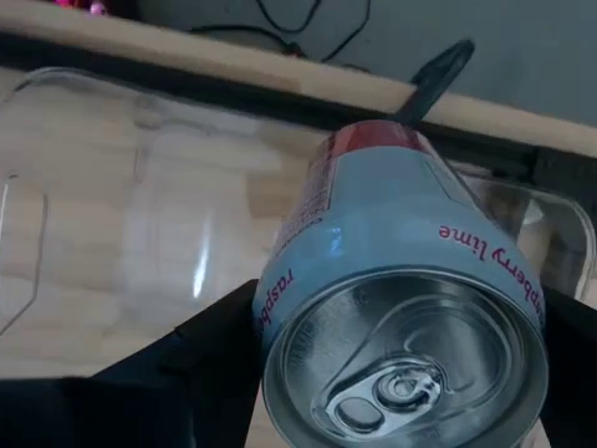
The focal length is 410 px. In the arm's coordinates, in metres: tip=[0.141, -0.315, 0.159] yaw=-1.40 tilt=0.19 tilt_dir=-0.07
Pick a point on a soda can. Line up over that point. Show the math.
Soda can: pixel (399, 305)
Spot straight below the gripper: (382, 294)
Gap right in the picture ≈ -0.001 m
Gap up in the picture ≈ 0.009 m (measured in the arm's xy plane; from this camera angle, the point appears below the landing spot)
Picture right, in the arm's axes = (cos(yaw), sin(yaw)) = (cos(-1.40), sin(-1.40)) = (0.170, -0.985)
Picture up, in the arm's axes = (-sin(yaw), cos(yaw)) = (0.985, 0.170)
Move = gap right × picture right + gap up × picture up = -0.001 × (0.170, -0.985) + 0.009 × (0.985, 0.170) = (0.009, 0.003) m
Goal = tip + move = (0.141, -0.315) + (0.009, 0.003) = (0.150, -0.312) m
Distance to move = √(0.009² + 0.003²) = 0.009 m
Lined up already (within 0.02 m)? 0.009 < 0.02, so yes
